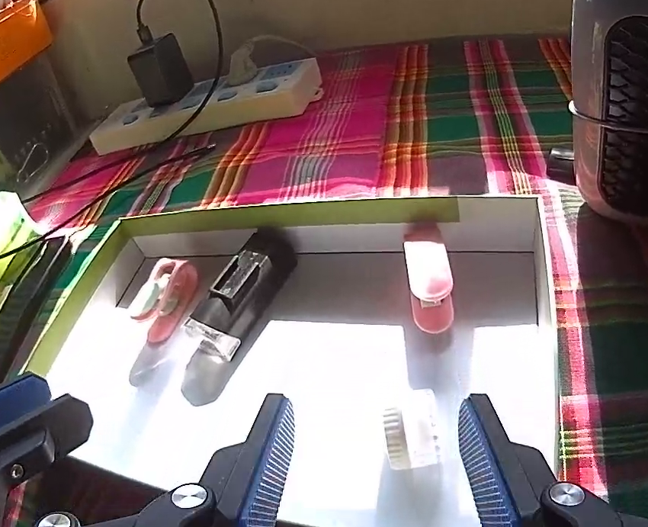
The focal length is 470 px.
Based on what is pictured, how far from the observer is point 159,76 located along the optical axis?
41.6 cm

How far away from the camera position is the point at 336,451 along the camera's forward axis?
172mm

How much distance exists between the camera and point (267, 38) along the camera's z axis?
439mm

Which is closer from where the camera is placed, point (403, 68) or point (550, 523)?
point (550, 523)

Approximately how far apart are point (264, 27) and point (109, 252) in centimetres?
33.7

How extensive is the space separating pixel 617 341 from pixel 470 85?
26.5 centimetres

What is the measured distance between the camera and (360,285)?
226mm

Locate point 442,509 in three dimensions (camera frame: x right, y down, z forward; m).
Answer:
(0.040, 0.085, 0.144)

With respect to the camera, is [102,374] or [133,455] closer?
[133,455]

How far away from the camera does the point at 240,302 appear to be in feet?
0.716

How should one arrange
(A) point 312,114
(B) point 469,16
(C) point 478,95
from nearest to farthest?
(C) point 478,95 < (A) point 312,114 < (B) point 469,16

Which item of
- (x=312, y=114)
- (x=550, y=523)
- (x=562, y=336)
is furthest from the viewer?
(x=312, y=114)

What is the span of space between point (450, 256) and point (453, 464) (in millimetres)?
104

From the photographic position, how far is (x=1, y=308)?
319 millimetres

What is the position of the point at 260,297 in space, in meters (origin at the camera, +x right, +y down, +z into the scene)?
(-0.031, 0.016, 0.227)

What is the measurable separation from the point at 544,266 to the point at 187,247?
0.653 feet

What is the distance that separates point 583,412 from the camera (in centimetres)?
15.2

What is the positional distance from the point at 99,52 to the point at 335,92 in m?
0.358

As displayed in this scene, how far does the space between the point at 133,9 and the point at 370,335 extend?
510 millimetres

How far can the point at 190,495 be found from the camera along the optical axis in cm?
7.9

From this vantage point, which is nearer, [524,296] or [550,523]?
[550,523]

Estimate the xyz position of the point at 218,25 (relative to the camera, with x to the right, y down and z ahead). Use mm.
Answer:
(-123, -265, 468)

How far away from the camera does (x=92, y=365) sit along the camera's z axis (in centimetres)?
24.1
